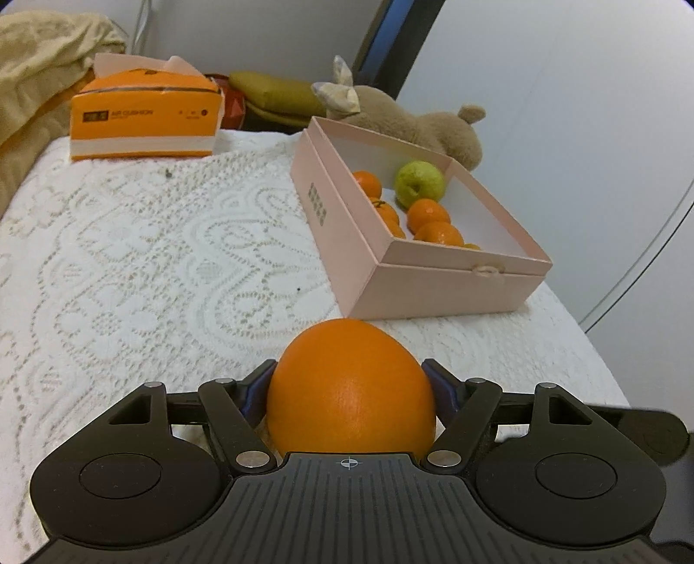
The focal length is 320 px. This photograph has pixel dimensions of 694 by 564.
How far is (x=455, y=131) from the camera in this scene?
38.1 cm

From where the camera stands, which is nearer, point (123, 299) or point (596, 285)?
point (123, 299)

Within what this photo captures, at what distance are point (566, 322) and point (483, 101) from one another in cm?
58.3

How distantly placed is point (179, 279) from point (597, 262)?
2.130 feet

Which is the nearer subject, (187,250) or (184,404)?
(184,404)

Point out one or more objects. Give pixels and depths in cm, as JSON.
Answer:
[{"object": "green fruit", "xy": [419, 182], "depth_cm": 32.7}, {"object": "large orange", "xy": [351, 391], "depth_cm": 9.2}, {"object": "orange tissue box", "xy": [145, 122], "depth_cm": 22.6}, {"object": "plush toy", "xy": [412, 122], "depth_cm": 37.2}, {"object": "pink box", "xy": [434, 282], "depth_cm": 20.7}]

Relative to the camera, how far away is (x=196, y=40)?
1.142 meters

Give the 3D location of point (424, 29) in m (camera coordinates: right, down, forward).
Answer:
(0.660, -2.225, 2.104)

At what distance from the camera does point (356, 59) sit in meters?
1.608

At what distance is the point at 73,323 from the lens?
12.8cm

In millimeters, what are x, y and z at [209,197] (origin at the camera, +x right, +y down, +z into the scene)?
(-116, -74, 246)

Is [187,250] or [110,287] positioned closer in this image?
[110,287]

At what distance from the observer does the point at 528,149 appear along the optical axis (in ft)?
1.871

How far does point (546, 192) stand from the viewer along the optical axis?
0.555 meters

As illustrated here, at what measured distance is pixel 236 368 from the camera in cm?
15.6

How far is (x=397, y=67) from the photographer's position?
2439 mm

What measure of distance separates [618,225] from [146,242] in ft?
2.236

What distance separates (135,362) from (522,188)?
2.343ft
